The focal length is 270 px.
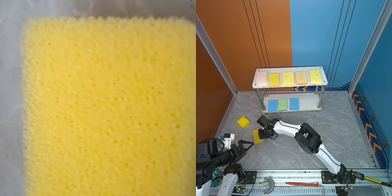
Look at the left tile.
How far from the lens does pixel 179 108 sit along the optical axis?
0.077 m

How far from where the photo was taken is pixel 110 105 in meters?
0.090

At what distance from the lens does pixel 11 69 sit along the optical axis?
161 millimetres

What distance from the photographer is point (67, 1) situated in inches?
5.09

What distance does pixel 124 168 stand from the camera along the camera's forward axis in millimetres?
87

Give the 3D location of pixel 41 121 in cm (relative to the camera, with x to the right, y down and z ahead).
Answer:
(-2.1, 0.9, 11.1)

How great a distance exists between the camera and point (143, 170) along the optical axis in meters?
0.083

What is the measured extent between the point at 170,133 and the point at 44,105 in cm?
5.2

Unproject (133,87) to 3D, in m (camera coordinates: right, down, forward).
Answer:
(0.011, -0.003, 0.084)

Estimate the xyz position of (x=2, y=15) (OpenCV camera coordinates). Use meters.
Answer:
(-0.047, -0.040, 0.161)

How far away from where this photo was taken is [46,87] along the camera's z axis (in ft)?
0.356

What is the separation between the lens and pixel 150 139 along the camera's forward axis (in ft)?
0.267

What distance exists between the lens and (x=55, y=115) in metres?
0.106
